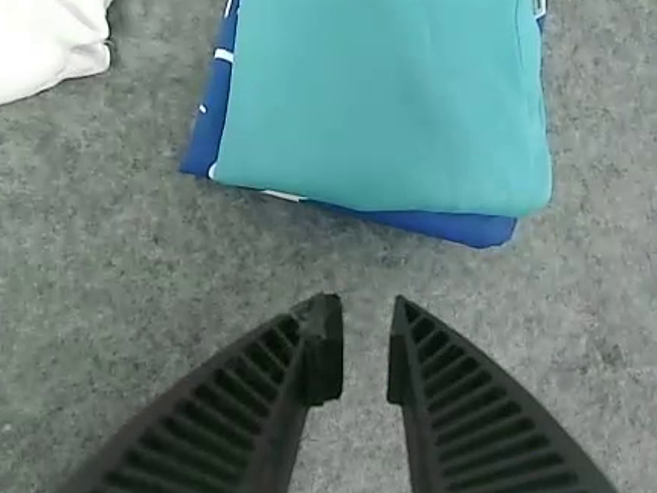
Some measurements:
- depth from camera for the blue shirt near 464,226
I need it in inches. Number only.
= 12.1
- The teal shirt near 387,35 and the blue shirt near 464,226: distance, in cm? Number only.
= 9.1
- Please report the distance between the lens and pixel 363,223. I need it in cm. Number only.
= 32.5
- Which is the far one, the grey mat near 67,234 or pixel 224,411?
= grey mat near 67,234
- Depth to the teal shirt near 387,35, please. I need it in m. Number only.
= 0.292
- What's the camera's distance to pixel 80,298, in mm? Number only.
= 285
